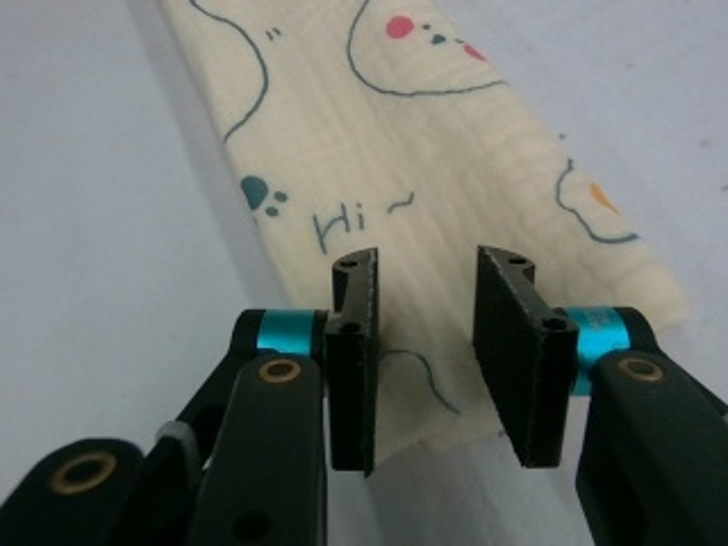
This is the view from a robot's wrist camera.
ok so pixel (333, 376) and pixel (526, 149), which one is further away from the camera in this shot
pixel (526, 149)
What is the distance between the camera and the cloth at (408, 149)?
0.135 m
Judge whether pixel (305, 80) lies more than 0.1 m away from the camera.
yes
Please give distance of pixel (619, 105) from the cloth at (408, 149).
0.065 m
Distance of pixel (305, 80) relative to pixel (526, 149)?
0.081 m
